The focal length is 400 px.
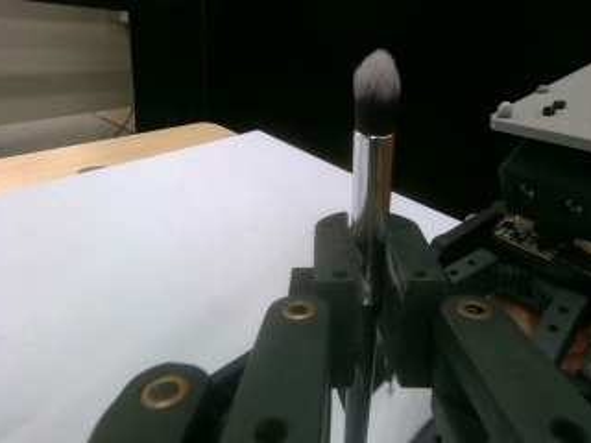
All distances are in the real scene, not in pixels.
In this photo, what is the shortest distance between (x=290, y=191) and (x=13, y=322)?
296mm

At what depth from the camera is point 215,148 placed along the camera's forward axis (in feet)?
1.783

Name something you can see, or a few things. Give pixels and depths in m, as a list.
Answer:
- makeup brush (370,194): 0.084 m

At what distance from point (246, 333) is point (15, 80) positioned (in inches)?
59.35

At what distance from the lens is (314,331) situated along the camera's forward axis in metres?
0.063

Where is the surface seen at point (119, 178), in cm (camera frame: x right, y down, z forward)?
(-18.2, -4.5, 42.9)

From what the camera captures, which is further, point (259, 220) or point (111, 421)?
point (259, 220)

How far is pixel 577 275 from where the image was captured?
0.480ft

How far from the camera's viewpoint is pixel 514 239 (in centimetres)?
16.8

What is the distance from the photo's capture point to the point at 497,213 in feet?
0.617

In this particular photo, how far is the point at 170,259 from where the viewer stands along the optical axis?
0.337 metres

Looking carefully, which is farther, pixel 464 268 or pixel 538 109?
pixel 464 268

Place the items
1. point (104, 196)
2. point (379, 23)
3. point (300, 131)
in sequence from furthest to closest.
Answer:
point (300, 131), point (379, 23), point (104, 196)

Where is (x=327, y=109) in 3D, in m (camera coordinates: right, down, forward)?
(0.092, -0.315, 1.126)

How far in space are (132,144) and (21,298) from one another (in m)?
0.312

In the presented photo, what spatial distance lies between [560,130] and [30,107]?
67.09 inches

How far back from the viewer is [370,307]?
91 millimetres

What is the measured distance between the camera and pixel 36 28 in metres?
1.357
